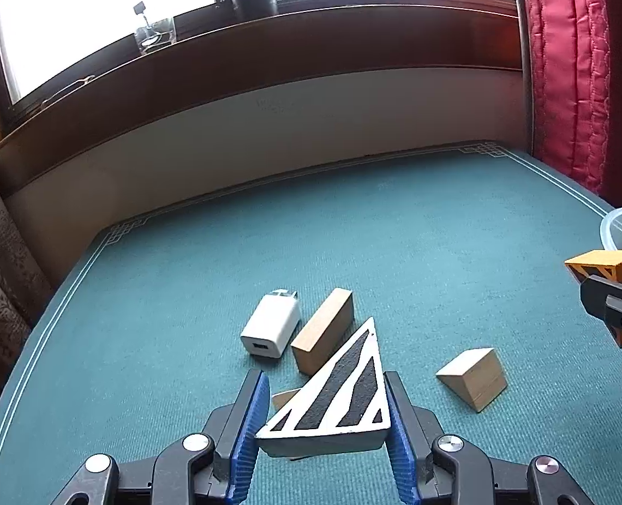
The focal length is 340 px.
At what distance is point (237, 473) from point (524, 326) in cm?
22.0

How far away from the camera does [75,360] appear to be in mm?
262

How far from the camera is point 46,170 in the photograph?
47.2cm

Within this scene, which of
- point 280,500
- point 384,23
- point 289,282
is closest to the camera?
point 280,500

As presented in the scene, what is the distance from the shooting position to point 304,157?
21.66 inches

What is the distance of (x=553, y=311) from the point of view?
0.206 m

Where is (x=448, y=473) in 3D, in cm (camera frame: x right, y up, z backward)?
(3.3, -5.2, -6.2)

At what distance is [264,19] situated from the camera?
16.29 inches

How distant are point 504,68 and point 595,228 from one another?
0.368 meters

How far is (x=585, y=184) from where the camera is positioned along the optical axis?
0.359 m

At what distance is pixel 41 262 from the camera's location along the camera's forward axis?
1.862 feet

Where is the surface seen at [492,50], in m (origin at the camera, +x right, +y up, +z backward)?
(0.316, 0.373, -0.457)

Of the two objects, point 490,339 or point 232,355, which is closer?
point 490,339

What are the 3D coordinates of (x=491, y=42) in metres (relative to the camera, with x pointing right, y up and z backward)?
(0.312, 0.386, -0.449)

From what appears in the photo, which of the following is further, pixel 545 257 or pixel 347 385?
pixel 545 257

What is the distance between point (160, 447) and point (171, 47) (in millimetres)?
518

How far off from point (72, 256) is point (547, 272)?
0.783 m

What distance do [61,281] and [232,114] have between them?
0.527 metres

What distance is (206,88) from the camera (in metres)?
0.463

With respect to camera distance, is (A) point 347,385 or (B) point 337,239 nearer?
(A) point 347,385

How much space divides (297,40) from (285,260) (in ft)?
1.151

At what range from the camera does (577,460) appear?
0.368ft

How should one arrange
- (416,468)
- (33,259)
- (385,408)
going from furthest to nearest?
(33,259) → (385,408) → (416,468)
